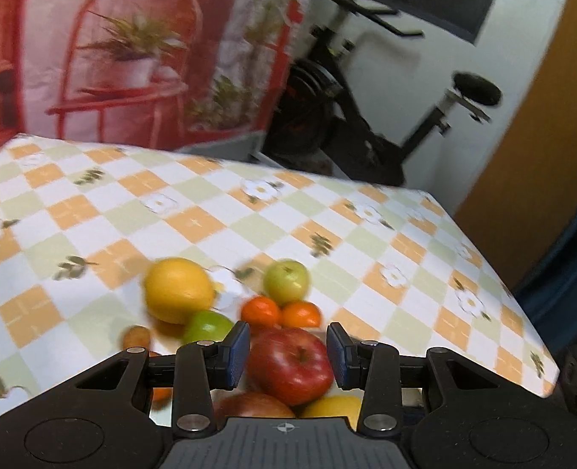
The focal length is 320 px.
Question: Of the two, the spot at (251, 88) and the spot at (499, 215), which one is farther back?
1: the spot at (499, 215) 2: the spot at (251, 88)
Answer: 2

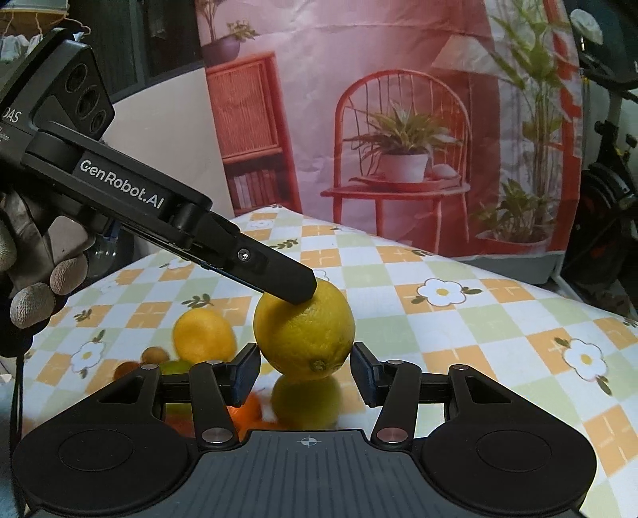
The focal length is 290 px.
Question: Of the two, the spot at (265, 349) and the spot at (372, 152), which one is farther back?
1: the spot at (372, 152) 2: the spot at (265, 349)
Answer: 1

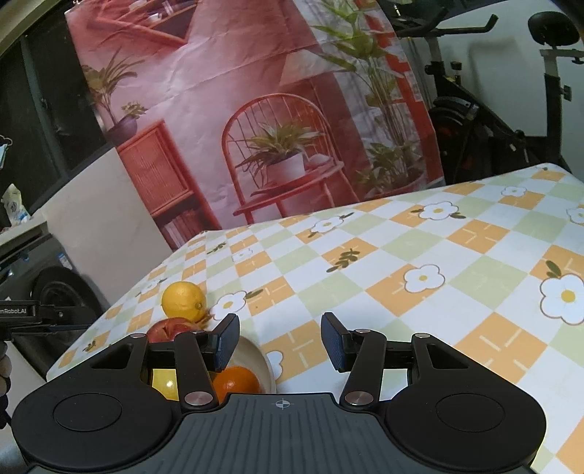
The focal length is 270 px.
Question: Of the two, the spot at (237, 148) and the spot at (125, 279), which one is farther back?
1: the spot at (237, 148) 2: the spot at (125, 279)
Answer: 2

